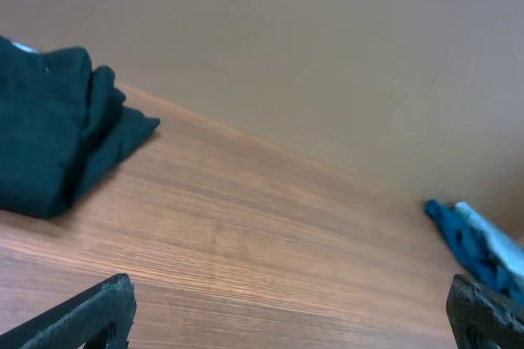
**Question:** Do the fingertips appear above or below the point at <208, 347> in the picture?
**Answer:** above

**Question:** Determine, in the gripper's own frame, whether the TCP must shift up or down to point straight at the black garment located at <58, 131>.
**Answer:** down

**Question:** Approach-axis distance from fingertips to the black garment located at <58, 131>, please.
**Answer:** 8.6 in

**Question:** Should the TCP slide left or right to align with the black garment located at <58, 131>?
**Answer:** left

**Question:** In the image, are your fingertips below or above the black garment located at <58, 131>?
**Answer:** below

